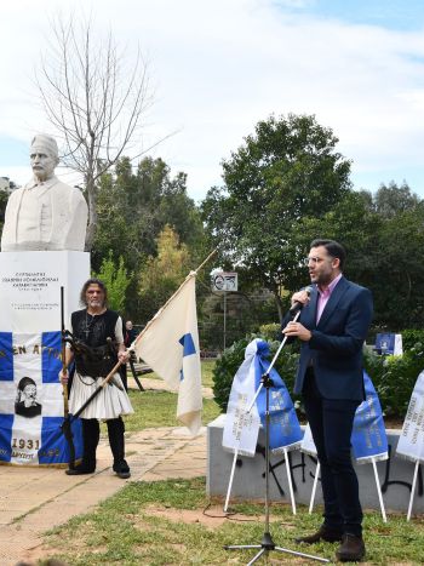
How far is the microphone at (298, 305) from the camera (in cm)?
504.3
